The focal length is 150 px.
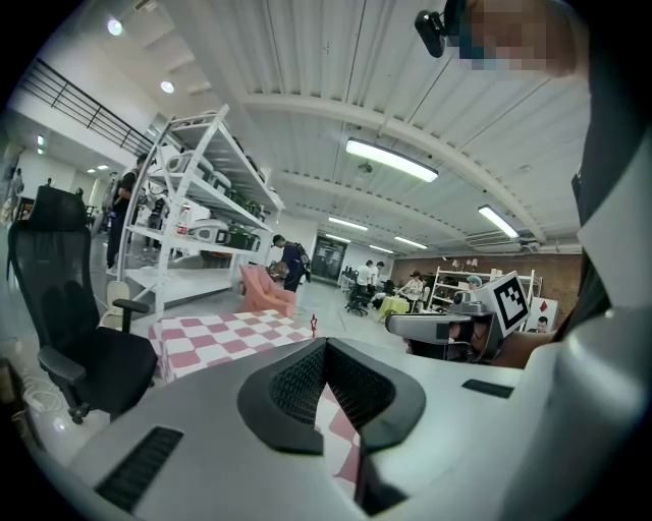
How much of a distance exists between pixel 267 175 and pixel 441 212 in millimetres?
3613

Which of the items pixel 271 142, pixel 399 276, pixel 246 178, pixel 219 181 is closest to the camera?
pixel 219 181

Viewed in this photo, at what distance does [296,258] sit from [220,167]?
5.912 feet

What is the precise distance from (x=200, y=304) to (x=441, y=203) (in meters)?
4.27

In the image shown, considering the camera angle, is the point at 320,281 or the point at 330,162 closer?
the point at 330,162

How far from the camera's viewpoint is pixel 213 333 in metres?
0.47

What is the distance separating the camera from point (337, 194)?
344.8 centimetres

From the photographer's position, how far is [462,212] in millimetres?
2358

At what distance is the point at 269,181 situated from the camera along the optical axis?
2685mm

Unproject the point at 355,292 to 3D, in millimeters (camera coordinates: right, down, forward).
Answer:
(840, 835, 4074)

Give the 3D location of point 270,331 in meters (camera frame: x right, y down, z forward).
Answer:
(-0.238, 0.310, 0.631)

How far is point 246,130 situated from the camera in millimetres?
1894

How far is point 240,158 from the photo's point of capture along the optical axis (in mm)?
1096

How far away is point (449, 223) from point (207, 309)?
4897mm

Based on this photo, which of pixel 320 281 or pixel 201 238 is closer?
pixel 201 238

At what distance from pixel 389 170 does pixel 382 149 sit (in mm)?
858

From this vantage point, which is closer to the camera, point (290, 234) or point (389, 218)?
point (389, 218)

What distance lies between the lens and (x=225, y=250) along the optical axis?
134.5 cm

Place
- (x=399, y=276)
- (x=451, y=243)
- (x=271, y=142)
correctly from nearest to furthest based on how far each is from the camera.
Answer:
1. (x=271, y=142)
2. (x=451, y=243)
3. (x=399, y=276)

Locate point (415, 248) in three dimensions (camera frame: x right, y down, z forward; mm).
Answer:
(3029, -438, 4669)

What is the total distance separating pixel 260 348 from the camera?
0.49m

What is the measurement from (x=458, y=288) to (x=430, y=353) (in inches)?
175.61

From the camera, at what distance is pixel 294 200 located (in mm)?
4510
